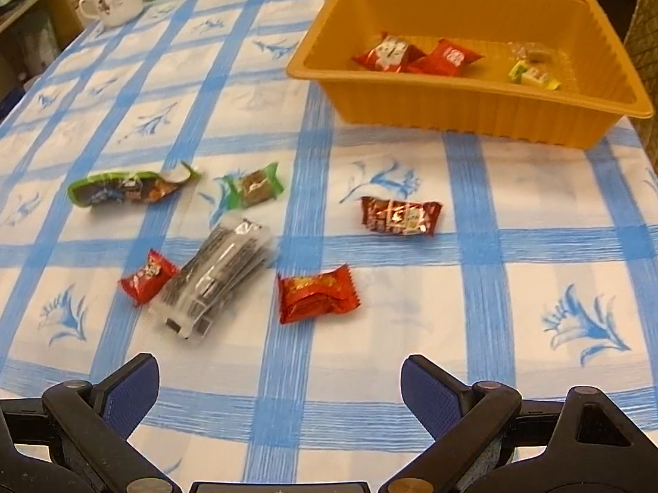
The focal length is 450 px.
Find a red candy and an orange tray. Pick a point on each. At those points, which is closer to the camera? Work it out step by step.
Red candy: at (315, 294), depth: about 25.6 cm
Orange tray: at (470, 114), depth: about 30.2 cm
Depths: 25.6 < 30.2
Closer: red candy
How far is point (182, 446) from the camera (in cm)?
23.5
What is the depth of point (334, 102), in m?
0.341
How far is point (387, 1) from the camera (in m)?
0.409
